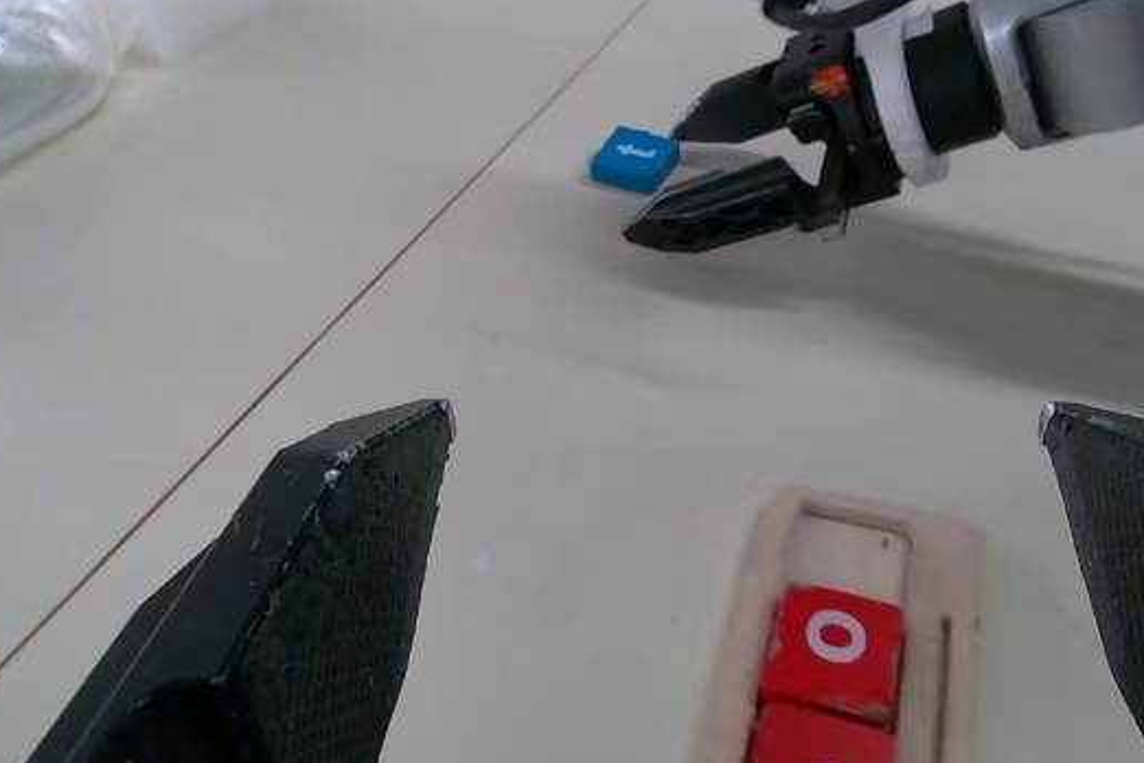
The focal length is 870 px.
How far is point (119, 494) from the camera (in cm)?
25.5
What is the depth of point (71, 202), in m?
0.363
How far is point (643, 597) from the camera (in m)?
0.232
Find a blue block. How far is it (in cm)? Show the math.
Location: (634, 158)
Endpoints: (602, 151), (671, 170)
Apparent size = sqrt((671 - 602)^2 + (170 - 151)^2) = 72 px
Actual size: about 3.1 cm
Distance = focal length * actual size / apparent size = 870 * 3.1 / 72 = 37.5 cm
